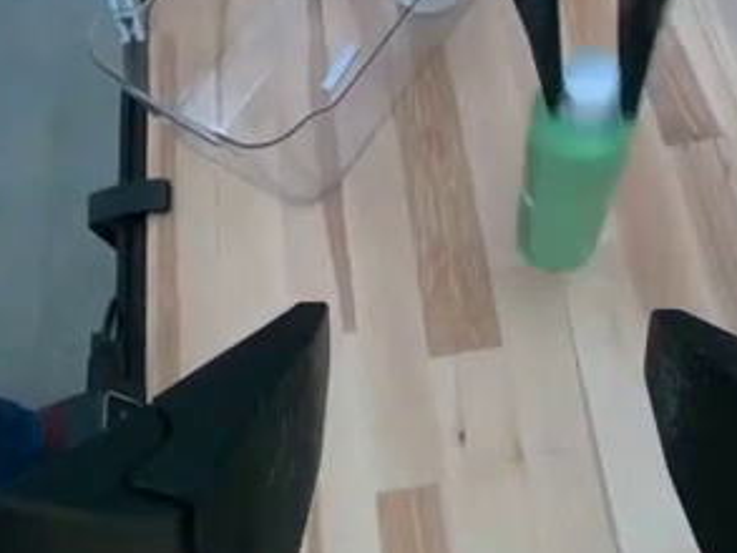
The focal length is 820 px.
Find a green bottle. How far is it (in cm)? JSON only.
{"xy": [579, 136], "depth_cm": 36.3}
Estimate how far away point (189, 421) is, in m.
0.072
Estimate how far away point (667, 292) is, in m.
0.511
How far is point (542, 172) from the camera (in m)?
0.396
